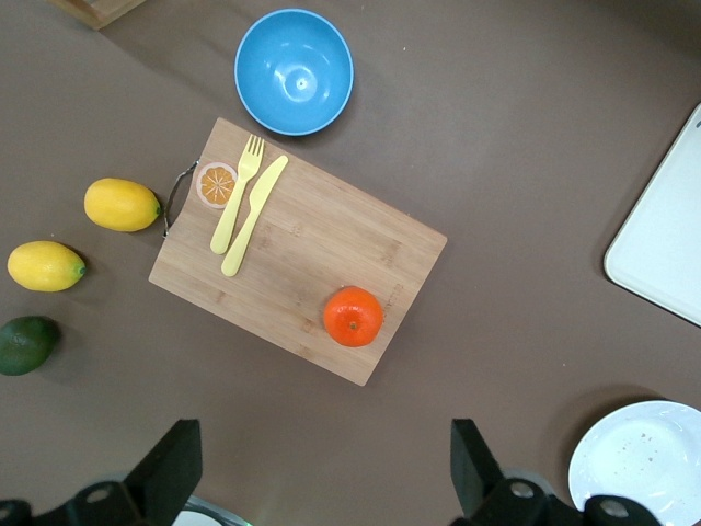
how far to the wooden cutting board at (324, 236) from gripper tips in each direction
A rough figure will do.
3 centimetres to the left, 7 centimetres up and 40 centimetres forward in the hand's frame.
Relative to the gripper, how far over to the left or right is the orange at (354, 317)? A rough figure will do.
1 centimetre to the right, roughly.
